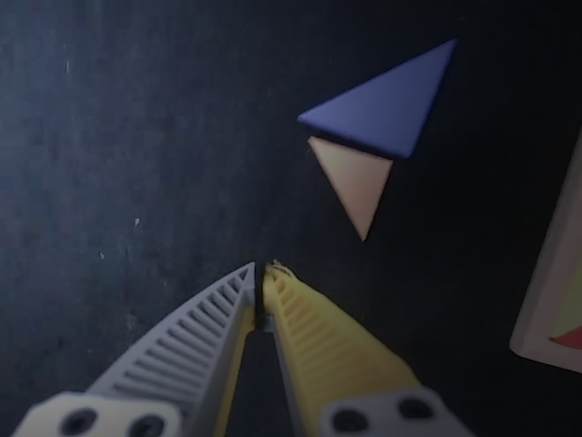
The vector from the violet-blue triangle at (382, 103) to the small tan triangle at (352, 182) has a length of 3.2 centimeters.
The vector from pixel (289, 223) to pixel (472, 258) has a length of 7.7 centimeters.
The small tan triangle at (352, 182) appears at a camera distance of 16.7 centimeters.
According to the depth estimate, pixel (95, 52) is 17.4 centimeters from the camera.
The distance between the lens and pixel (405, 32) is 16.2 centimeters.
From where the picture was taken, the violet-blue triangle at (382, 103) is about 16.0 centimeters away.
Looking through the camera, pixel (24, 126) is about 18.1 centimeters away.
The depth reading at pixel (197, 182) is 17.8 centimeters.
